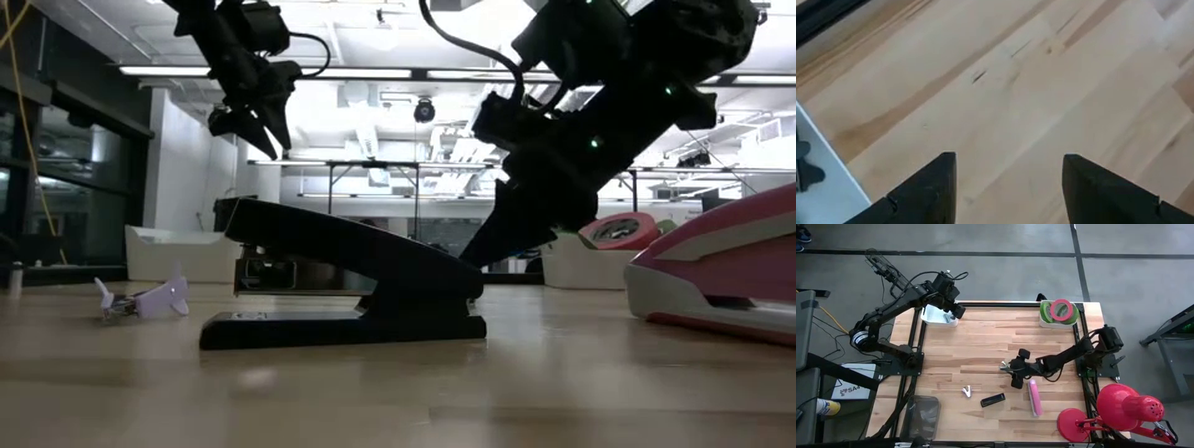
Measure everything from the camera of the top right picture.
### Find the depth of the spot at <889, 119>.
About 29 cm

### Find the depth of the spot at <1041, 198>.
About 32 cm

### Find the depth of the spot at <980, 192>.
About 30 cm

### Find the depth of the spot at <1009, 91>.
About 32 cm

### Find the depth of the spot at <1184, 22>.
About 40 cm

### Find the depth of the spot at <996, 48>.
About 33 cm

